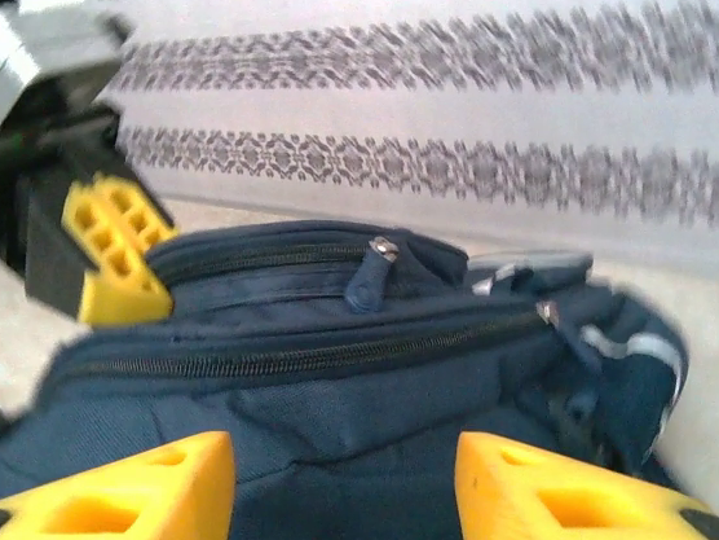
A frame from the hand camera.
(1) Checking: how far is the point at 159,220 from my camera right now? Round it.
Solution: ~0.23m
(2) Compute the norm of the vector from the point at 7,303 to the point at 210,385. Round it.
Solution: ~0.63m
(3) The point at 432,31 and the point at 634,491: distance? Round it.
Solution: ~0.56m
(4) What margin of depth does the point at 7,303 have over the point at 582,121? Round it.
Solution: ~0.12m
(5) Now find how far the point at 329,429 is from the point at 159,220. Round it.
Solution: ~0.13m
(6) depth of the point at 634,491
Round it.
Solution: ~0.07m
